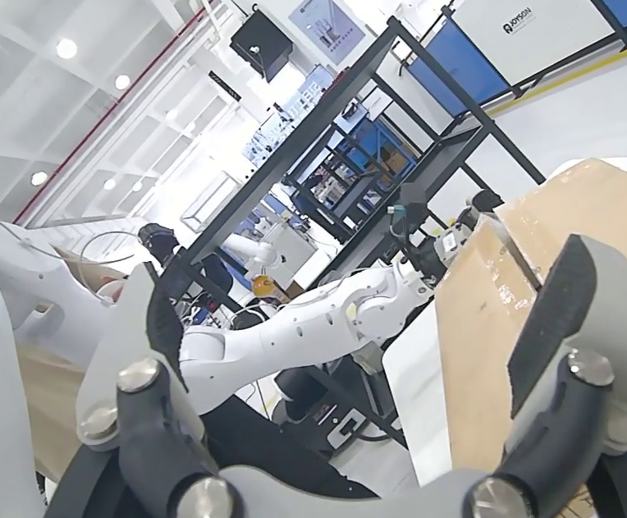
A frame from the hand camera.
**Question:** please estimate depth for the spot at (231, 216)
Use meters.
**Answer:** 0.968 m.

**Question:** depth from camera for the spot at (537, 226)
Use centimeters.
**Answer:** 39.8 cm.

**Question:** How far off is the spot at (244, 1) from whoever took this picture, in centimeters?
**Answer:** 379.4 cm.

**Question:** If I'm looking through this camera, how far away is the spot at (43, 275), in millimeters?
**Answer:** 531 mm.

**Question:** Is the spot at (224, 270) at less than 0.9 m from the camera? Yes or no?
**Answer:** No.

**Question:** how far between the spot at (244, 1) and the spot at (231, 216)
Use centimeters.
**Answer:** 372.8 cm.

